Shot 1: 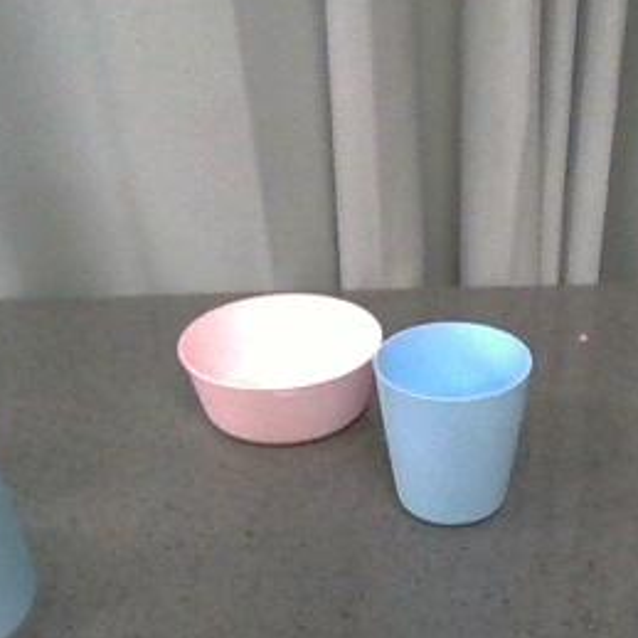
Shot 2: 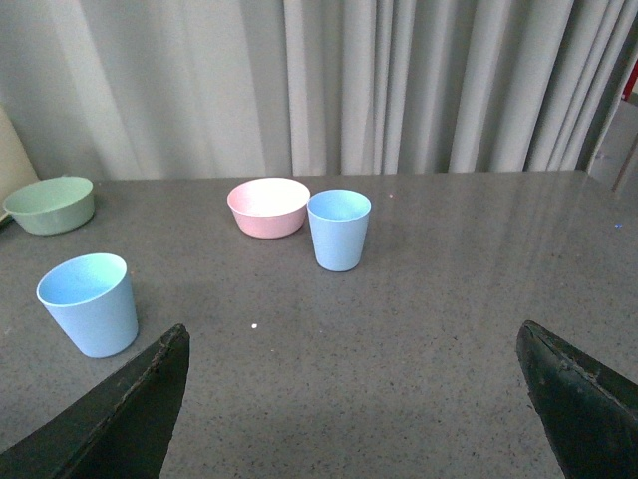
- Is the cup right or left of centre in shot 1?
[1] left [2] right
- [2]
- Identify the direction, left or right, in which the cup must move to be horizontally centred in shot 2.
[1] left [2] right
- [2]
